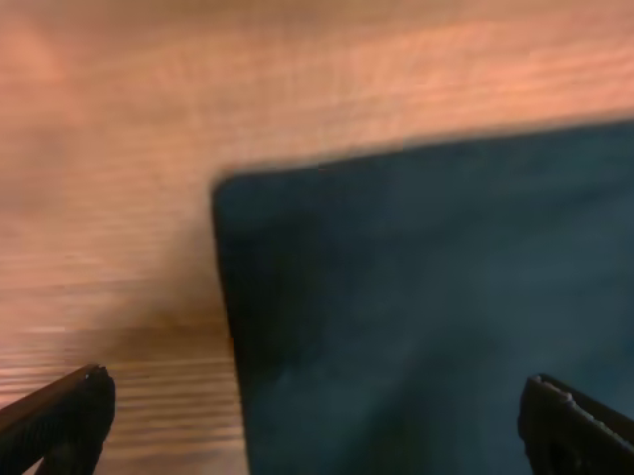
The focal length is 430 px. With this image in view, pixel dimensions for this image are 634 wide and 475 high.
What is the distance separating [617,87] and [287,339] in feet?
0.561

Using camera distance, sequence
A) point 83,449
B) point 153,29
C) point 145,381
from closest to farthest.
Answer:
point 83,449
point 145,381
point 153,29

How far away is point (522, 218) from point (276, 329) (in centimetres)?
10.2

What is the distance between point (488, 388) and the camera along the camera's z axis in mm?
149

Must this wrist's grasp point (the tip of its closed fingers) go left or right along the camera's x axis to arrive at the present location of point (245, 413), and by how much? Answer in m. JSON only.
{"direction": "left", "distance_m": 0.024}

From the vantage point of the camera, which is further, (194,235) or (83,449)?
(194,235)

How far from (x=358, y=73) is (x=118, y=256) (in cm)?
11.8

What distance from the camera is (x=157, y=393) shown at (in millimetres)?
146

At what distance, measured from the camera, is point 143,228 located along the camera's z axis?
0.159 m

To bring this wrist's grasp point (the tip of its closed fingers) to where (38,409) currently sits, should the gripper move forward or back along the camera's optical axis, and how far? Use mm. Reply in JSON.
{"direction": "back", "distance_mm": 24}

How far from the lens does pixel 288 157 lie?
167 millimetres

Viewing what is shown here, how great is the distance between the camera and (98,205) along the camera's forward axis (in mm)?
160

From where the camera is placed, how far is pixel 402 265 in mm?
158

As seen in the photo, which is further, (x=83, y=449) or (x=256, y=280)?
(x=256, y=280)

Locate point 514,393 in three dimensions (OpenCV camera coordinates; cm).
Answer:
(6.9, 5.5, 14.9)

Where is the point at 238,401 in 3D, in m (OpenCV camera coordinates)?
(-0.027, 0.056, 0.147)

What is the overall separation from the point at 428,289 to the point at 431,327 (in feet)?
0.045

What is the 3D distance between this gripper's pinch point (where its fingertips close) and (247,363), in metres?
0.060

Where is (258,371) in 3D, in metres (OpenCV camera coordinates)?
(-0.020, 0.047, 0.149)

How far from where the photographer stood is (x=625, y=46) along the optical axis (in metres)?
0.182

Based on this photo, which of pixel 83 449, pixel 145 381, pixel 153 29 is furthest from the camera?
pixel 153 29

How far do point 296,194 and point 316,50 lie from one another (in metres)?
0.063

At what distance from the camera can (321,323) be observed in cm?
15.3

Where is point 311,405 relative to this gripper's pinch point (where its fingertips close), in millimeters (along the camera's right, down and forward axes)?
(-2, 24, 51)

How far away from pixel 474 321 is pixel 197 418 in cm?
10.3

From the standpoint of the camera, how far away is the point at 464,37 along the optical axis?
18.1 cm
